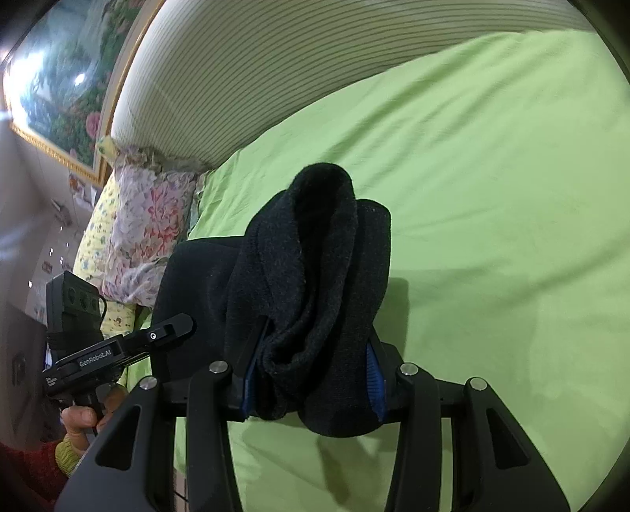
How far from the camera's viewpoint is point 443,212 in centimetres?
18.5

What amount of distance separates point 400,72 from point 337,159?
158mm

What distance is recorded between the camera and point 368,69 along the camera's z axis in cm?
26.4

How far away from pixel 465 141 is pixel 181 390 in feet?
0.91

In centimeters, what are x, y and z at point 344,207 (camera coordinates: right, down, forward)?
(1.3, -2.3, 10.3)

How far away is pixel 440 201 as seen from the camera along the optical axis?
0.622 ft

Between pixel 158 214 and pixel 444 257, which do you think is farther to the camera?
pixel 158 214

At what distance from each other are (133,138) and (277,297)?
0.62m

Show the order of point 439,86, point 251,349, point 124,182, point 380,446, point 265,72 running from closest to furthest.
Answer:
point 251,349, point 380,446, point 439,86, point 265,72, point 124,182

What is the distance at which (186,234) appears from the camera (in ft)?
1.75

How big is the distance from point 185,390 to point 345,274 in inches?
2.97

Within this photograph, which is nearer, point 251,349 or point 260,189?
point 251,349

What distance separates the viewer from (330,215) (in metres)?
0.10

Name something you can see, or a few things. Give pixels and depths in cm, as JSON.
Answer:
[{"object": "floral pillow", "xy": [145, 236], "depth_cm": 47.2}, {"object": "pants", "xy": [307, 276], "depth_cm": 9.7}]

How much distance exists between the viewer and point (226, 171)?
45.3 cm

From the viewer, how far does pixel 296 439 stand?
0.640ft

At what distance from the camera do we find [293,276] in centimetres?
9.4

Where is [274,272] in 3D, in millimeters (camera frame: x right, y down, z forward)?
(-16, 5, 100)
